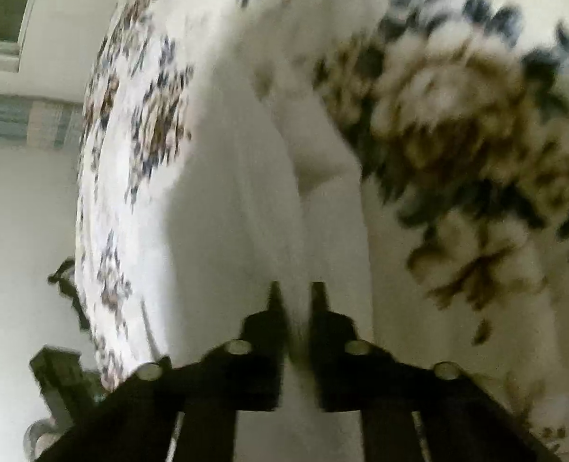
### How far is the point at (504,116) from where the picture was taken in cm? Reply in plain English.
Maybe 13 cm.

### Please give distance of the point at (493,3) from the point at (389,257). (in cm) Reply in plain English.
approx 20 cm

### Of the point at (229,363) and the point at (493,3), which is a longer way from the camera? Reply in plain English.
The point at (493,3) is the more distant one.

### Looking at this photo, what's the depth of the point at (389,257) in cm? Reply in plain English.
The depth is 19 cm.

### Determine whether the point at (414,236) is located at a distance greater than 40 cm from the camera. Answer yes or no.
No

